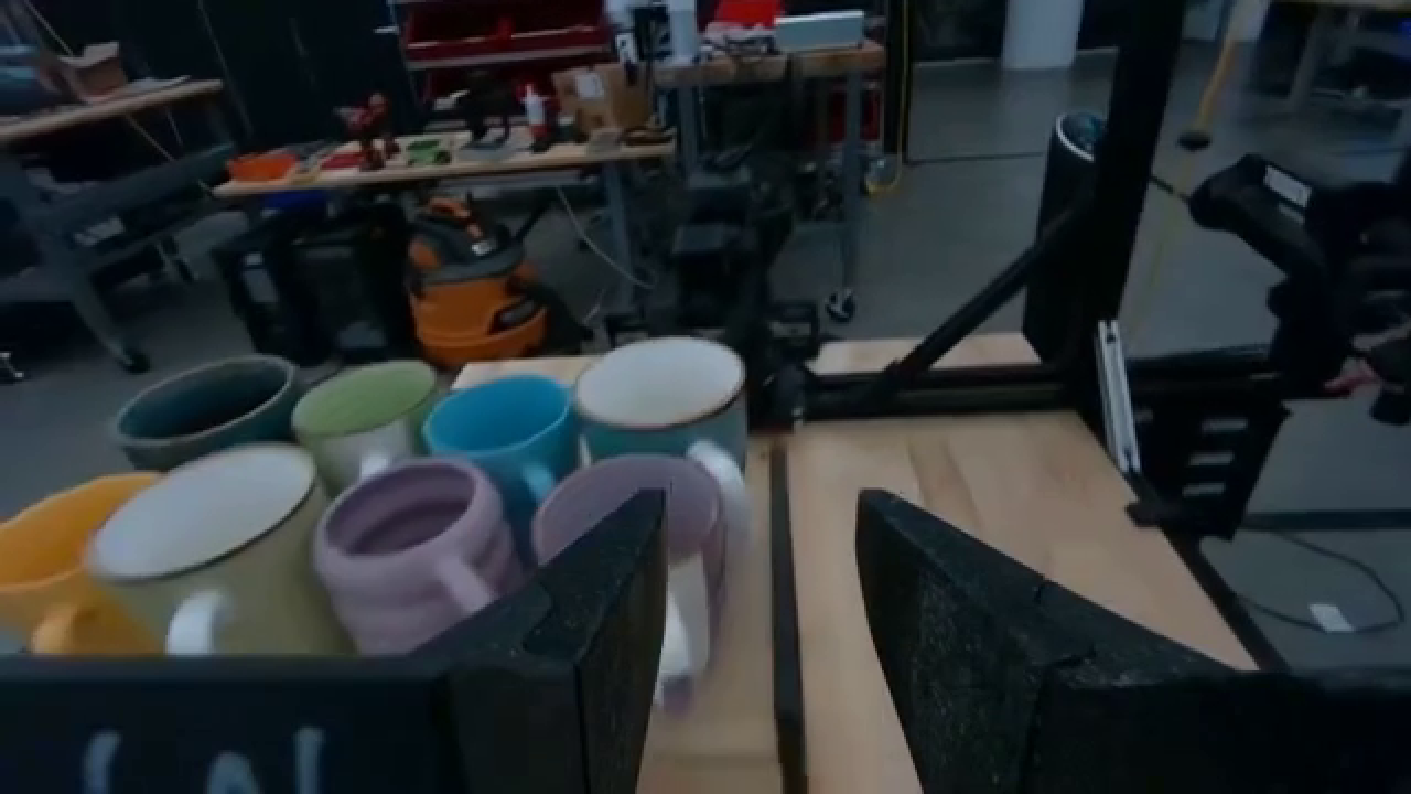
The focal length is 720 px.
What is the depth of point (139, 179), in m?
3.410
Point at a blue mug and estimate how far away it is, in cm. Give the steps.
Position in the image: (658, 393)
Edges: (586, 440), (747, 436)
Size in pixels = √((747 - 586)² + (440 - 436)²) = 161 px
Actual size ≈ 8.4 cm
Depth = focal length × actual size / size in pixels = 720 × 8.4 / 161 = 37.6 cm
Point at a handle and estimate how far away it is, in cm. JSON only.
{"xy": [208, 607], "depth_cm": 29.7}
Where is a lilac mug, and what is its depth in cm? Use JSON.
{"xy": [413, 596], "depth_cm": 31.6}
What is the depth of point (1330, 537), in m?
1.737
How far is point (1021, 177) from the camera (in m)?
4.573
